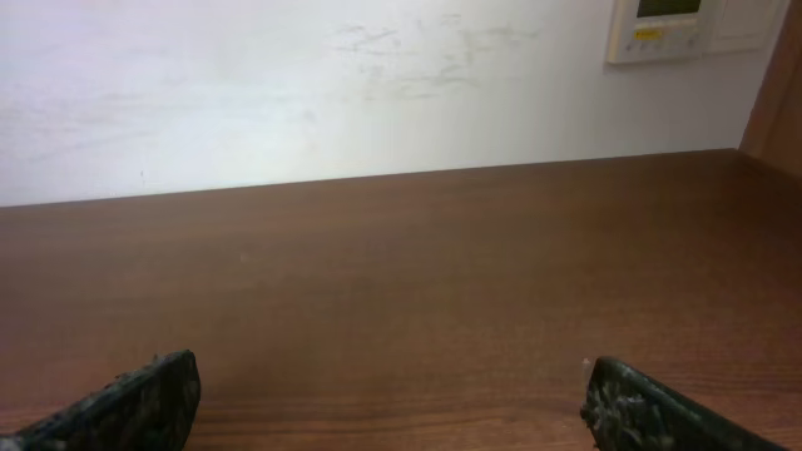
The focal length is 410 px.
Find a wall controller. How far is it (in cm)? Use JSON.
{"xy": [664, 29], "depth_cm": 52.7}
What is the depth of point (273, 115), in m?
0.57
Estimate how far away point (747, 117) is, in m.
0.60
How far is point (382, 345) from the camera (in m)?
0.33
